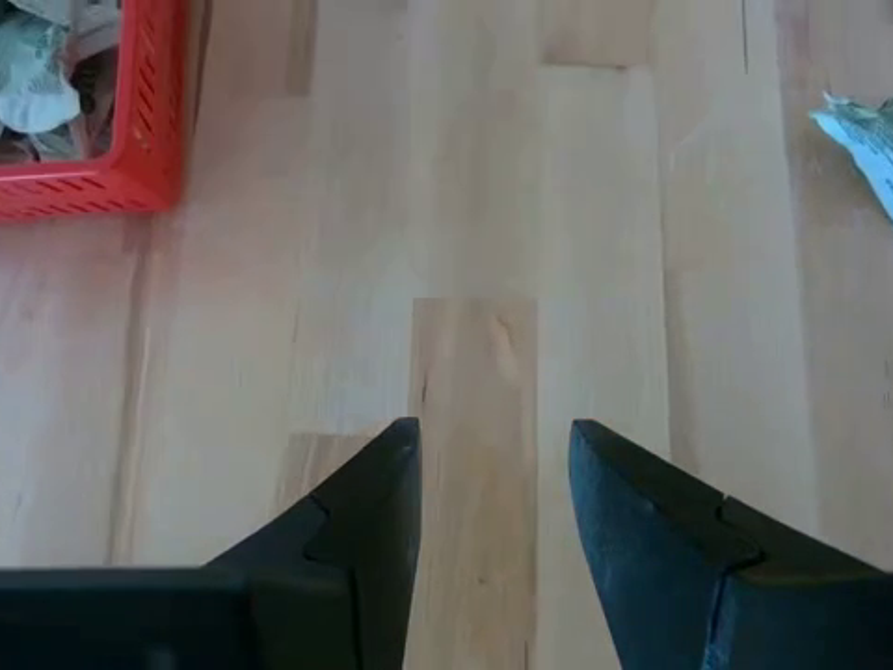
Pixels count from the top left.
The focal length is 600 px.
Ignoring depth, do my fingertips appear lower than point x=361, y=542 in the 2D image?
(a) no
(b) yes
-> a
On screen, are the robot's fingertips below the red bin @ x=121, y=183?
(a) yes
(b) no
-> a
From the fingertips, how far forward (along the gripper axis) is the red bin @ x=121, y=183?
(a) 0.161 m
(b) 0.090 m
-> b
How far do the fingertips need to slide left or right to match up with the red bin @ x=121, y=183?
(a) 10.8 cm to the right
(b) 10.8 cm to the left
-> b
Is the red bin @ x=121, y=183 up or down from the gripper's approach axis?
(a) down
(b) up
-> b
